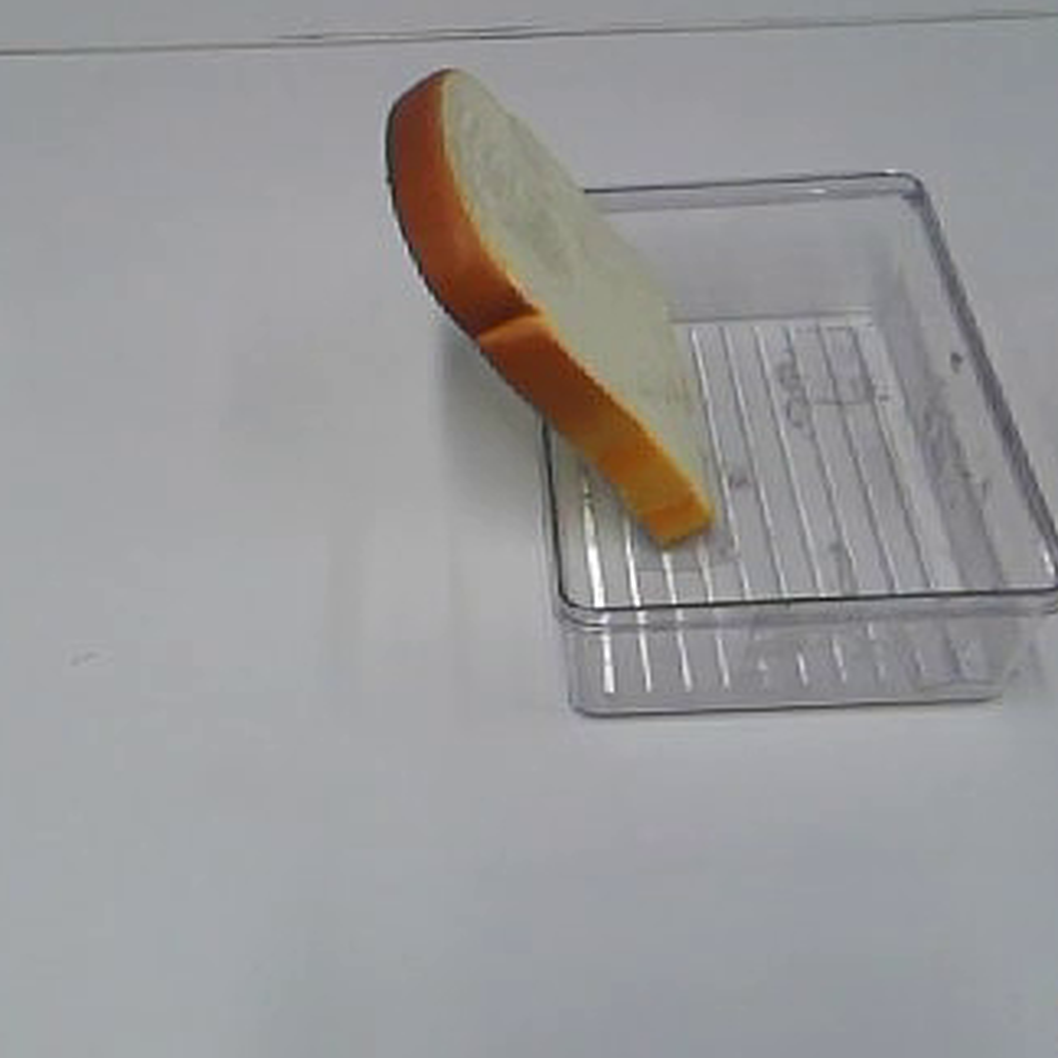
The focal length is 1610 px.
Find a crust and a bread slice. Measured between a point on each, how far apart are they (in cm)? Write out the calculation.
Crust: at (671, 501), depth: about 47.7 cm
Bread slice: at (511, 246), depth: about 43.4 cm
Difference in the image plane: about 8.1 cm
Depth difference = 47.7 - 43.4 = 4.3 cm
Total distance = sqrt(difference in the image plane^2 + depth difference^2) = sqrt(8.1^2 + 4.3^2) = 9.2 cm
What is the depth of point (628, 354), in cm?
47.8
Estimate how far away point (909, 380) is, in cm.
53.4
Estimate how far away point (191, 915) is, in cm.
41.6
